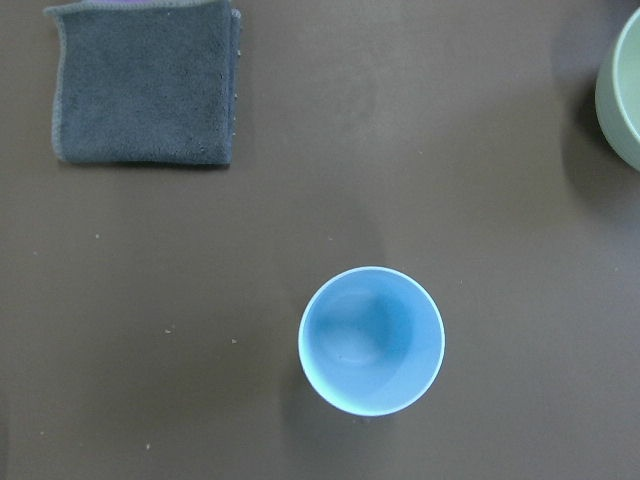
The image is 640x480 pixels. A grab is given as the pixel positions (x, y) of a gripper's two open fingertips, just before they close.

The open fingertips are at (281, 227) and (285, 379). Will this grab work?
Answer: No

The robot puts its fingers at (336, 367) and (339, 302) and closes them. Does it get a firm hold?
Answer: No

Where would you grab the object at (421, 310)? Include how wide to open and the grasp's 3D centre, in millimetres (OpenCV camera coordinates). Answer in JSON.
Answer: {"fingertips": [[315, 396], [412, 275]], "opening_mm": 90, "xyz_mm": [26, 56, 270]}

